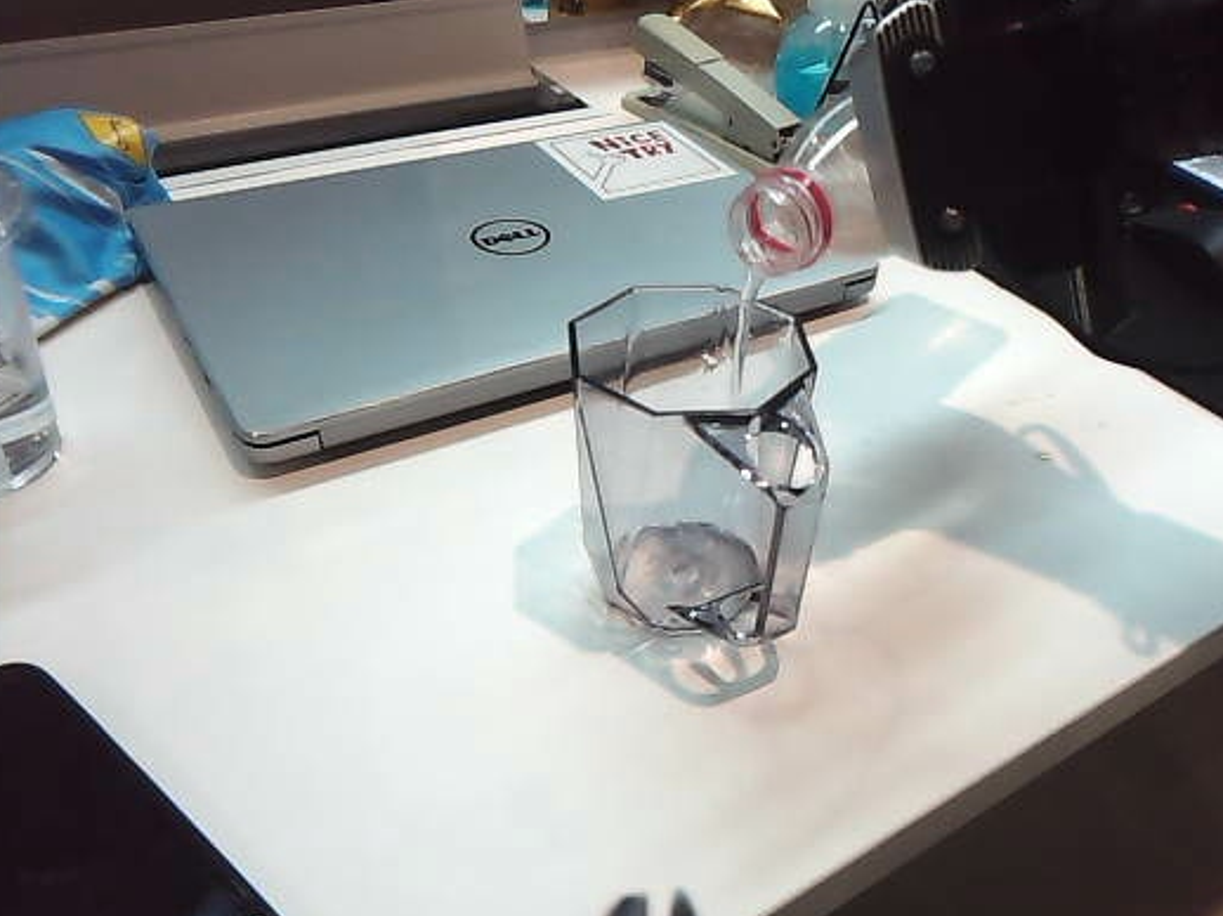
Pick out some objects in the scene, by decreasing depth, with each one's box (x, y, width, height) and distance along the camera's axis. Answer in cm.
- gray stapler: [623, 14, 177, 151], 71.5 cm
- silver Dell laptop: [132, 123, 744, 342], 48.8 cm
- clear glass cup: [569, 286, 260, 359], 32.0 cm

